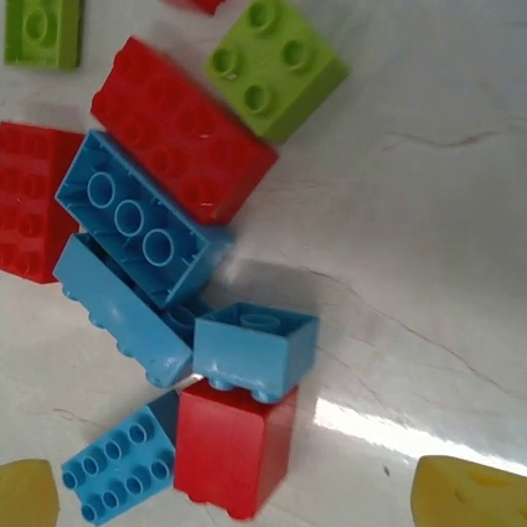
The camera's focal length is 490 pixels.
Which half of the photo could be discarded by mistake without losing the blue brick located at column 169, row 253, left or right? Answer: right
Is a left pan the correct fix for the blue brick located at column 169, row 253 being off-centre? Answer: yes
Suppose the image is mirrored top-to-bottom; is the red lego located at column 190, row 143 then positioned lower in it than the blue brick located at column 169, row 253? Answer: yes
Measuring distance in pixels from the image's bottom edge, which of the red lego located at column 190, row 143 or the blue brick located at column 169, row 253 is farther? Answer: the red lego
Which way would you flick the red lego located at column 190, row 143, right or left from the camera's view, to widen its gap to the lime green lego located at column 273, row 67? Answer: left
